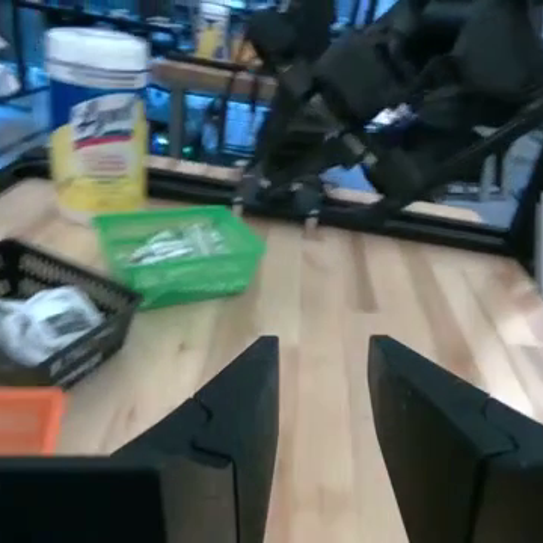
From the tips of the fingers, how far forward along the approach axis is the bins at (192, 269)? Roughly is fine. 353 millimetres
From the jaws, how far left or right is the bins at (192, 269)? Roughly is fine. Left by 99 millimetres
